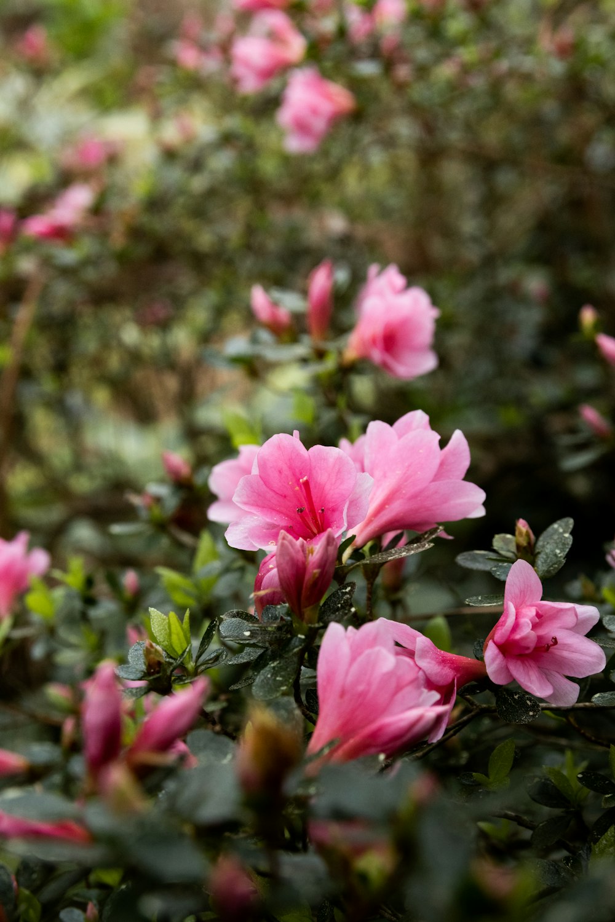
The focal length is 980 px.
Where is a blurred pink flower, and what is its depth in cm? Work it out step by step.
Position in the image: (413, 477)
Edge pixels: (341, 440), (483, 514)
Size in the image = √((483 - 341)² + (514 - 440)²) = 160 px
True size ≈ 5.7 cm
Depth = focal length · true size / size in the image = 980 · 5.7 / 160 = 34.9 cm
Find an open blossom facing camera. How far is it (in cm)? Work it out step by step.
Position in the image: (298, 494)
Edge pixels: (226, 531), (368, 474)
Size in the image = √((368 - 226)² + (531 - 474)²) = 153 px
True size ≈ 5.2 cm
Depth = focal length · true size / size in the image = 980 · 5.2 / 153 = 33.3 cm
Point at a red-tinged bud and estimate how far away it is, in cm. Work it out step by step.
Position in the image: (101, 718)
Edge pixels: (95, 776), (105, 660)
Size in the image = √((105 - 95)² + (776 - 660)²) = 116 px
True size ≈ 3.2 cm
Depth = focal length · true size / size in the image = 980 · 3.2 / 116 = 27.0 cm
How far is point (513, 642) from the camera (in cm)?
31.8
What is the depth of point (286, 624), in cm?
32.7
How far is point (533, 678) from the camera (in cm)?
32.0
